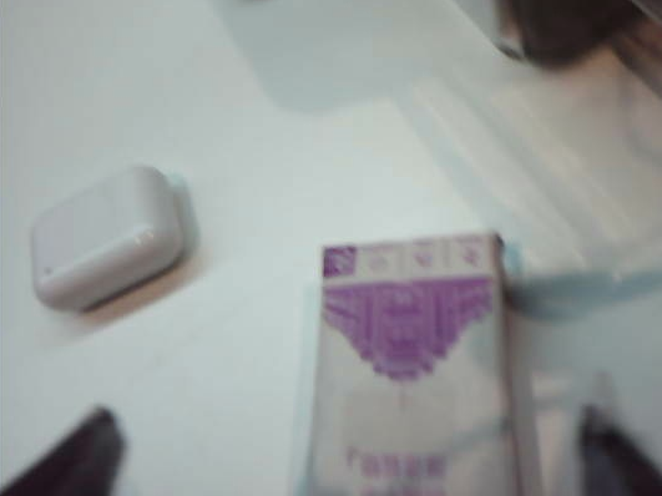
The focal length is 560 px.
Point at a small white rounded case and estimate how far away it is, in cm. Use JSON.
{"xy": [110, 236], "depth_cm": 19.9}
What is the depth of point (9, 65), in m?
0.292
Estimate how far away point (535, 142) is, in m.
0.200
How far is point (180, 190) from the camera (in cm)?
22.8
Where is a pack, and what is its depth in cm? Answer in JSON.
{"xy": [417, 385], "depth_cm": 14.1}
